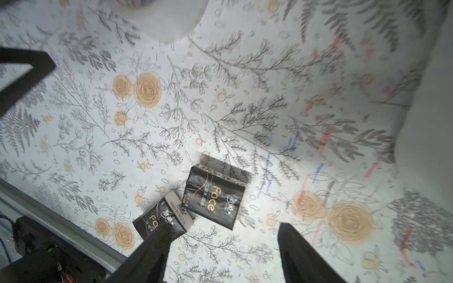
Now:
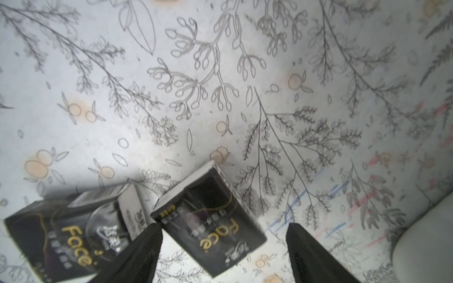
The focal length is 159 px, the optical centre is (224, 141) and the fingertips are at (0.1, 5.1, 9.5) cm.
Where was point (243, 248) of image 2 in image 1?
[233, 200]
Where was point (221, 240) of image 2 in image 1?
[217, 201]
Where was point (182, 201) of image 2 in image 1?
[187, 190]
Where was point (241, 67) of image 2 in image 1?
[193, 108]
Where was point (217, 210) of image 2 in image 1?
[204, 185]
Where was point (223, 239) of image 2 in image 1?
[217, 200]
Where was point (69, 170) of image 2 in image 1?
[149, 195]
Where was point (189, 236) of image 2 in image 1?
[200, 206]
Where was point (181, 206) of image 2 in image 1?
[187, 192]
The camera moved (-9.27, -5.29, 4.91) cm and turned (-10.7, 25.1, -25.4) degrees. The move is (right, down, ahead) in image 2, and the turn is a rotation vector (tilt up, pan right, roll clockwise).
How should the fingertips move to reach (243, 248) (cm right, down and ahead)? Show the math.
Match in image 1: (233, 200)
Lens distortion: small
With the camera's turn undone = (233, 200) rotated by (10.7, -25.1, 25.4) degrees = (142, 155)
Parallax in x = 142 - 243 = -101 px
Pixels from centre = 142 - 224 = -82 px
Depth = (focal length * move right - pixels from centre * move ahead) / parallax = (159 * (-9.27) - (-82) * 4.91) / (-101) = (-1473.93 - (-402.62)) / (-101) = -1071.31 / (-101) = 10.6 cm
Right of the camera ≈ 1.3 cm
Down from the camera ≈ 6.7 cm
Offset = (right, down, depth) - fingertips = (1.3, 6.7, 10.6) - (0.1, 5.1, 9.5) = (1.2, 1.6, 1.1) cm
Is that point where the fingertips would close? no
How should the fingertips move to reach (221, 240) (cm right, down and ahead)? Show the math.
Match in image 1: (217, 201)
Lens distortion: small
With the camera's turn undone = (217, 201) rotated by (10.7, -25.1, 25.4) degrees = (123, 150)
Parallax in x = 123 - 221 = -98 px
Pixels from centre = 123 - 224 = -101 px
Depth = (focal length * move right - pixels from centre * move ahead) / parallax = (159 * (-9.27) - (-101) * 4.91) / (-98) = (-1473.93 - (-495.91)) / (-98) = -978.02 / (-98) = 10.0 cm
Right of the camera ≈ -0.1 cm
Down from the camera ≈ 5.8 cm
Offset = (right, down, depth) - fingertips = (-0.1, 5.8, 10.0) - (0.1, 5.1, 9.5) = (-0.2, 0.7, 0.5) cm
Is that point where the fingertips would close? yes
